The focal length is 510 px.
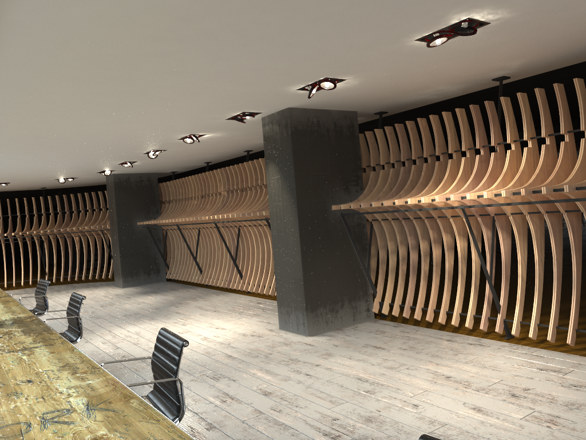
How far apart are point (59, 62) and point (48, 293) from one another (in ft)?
33.8

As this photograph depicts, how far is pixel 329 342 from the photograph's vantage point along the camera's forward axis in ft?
18.9

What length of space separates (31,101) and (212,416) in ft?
11.0

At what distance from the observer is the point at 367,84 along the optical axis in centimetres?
529

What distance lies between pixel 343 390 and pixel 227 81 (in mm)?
2925

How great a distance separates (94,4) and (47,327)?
2.64 m

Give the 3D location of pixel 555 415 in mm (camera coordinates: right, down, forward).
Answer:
(1788, 1384, 3450)

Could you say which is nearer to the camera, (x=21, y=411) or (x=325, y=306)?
(x=21, y=411)

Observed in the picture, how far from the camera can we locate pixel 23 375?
2820mm

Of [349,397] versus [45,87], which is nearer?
[349,397]

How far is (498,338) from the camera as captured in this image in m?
5.43

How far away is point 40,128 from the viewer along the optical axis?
611 centimetres

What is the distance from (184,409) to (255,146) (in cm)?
705

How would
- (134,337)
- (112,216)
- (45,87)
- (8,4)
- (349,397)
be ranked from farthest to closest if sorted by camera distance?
1. (112,216)
2. (134,337)
3. (45,87)
4. (349,397)
5. (8,4)

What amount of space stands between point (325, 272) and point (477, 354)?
82.0 inches

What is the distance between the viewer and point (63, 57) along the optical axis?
3.67 m

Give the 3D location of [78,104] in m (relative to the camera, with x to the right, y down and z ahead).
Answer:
(-2.16, -1.07, 5.10)

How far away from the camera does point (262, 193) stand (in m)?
9.27

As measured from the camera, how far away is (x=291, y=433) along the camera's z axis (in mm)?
3506

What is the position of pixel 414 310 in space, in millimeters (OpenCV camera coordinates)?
(1707, 1396, 7123)

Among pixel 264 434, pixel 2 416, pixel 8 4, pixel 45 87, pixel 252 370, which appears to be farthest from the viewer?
pixel 252 370

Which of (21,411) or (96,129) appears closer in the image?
(21,411)

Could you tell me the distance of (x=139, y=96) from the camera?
16.4 ft
